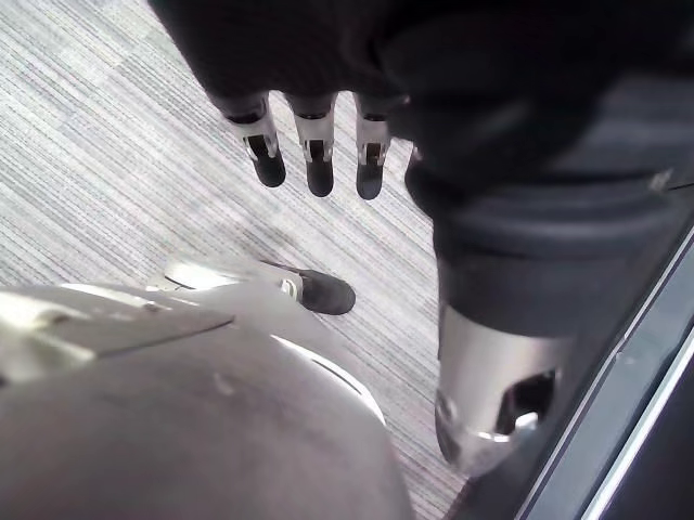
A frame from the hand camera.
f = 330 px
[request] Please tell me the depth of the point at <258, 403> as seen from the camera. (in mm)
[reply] 94 millimetres
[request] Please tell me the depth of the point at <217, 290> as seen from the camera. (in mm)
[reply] 229 millimetres
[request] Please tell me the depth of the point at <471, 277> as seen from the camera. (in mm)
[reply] 73 millimetres
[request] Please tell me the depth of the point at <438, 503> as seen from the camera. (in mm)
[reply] 578 millimetres
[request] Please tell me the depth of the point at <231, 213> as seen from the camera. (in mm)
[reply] 545 millimetres
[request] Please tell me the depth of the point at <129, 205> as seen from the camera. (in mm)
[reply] 519 millimetres
